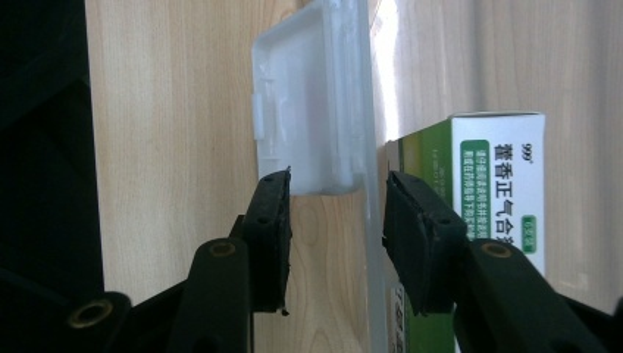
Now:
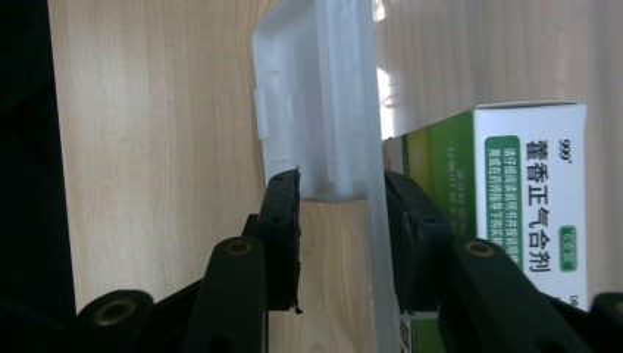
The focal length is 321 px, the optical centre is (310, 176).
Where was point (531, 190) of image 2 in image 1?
[498, 185]
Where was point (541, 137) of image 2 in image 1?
[507, 141]
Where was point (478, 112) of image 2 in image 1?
[455, 120]
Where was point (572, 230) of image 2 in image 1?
[532, 219]
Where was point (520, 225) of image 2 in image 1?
[489, 214]
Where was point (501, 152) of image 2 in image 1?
[474, 153]
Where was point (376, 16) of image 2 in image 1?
[378, 31]
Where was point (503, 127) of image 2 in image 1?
[475, 132]
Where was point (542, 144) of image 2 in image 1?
[508, 147]
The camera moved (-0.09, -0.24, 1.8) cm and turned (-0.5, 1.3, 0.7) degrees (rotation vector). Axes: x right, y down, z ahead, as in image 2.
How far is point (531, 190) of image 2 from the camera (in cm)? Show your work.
In image 1: (498, 185)
Lens distortion: small
Corrected for the turn = (498, 185) rotated by (0.5, -1.3, -0.7) degrees = (488, 180)
Shift in x = 488 - 531 = -43 px
Pixels from centre = 488 - 310 = 178 px
Depth = (focal length · move right - pixels from centre · move ahead) / shift = (321 · (-0.09) - 178 · 1.8) / (-43) = (-28.89 - 320.4) / (-43) = -349.29 / (-43) = 8.1 cm
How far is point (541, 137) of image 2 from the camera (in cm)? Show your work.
In image 1: (507, 141)
Lens distortion: small
Corrected for the turn = (507, 141) rotated by (0.5, -1.3, -0.7) degrees = (497, 136)
Shift in x = 497 - 541 = -44 px
Pixels from centre = 497 - 310 = 187 px
Depth = (focal length · move right - pixels from centre · move ahead) / shift = (321 · (-0.09) - 187 · 1.8) / (-44) = (-28.89 - 336.6) / (-44) = -365.49 / (-44) = 8.3 cm
